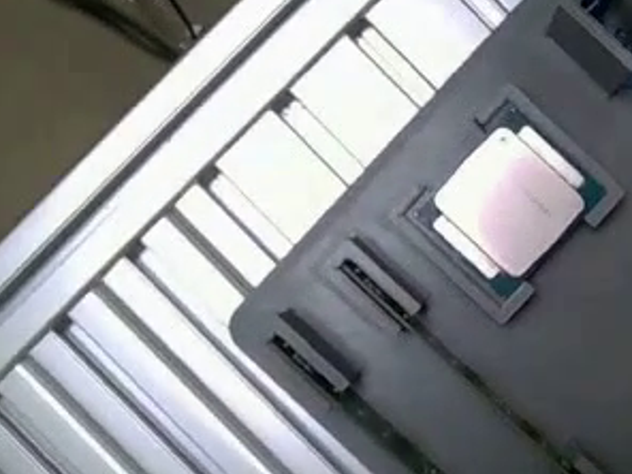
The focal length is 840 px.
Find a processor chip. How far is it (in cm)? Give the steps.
Position in the image: (509, 201)
Opposite edges: (470, 154), (556, 240)
Size in pixels = √((556 - 470)² + (240 - 154)²) = 122 px
Actual size ≈ 4.2 cm
Depth = focal length × actual size / size in pixels = 840 × 4.2 / 122 = 28.9 cm
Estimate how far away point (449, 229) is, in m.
0.29
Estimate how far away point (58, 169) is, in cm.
117.1
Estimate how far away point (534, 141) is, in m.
0.29
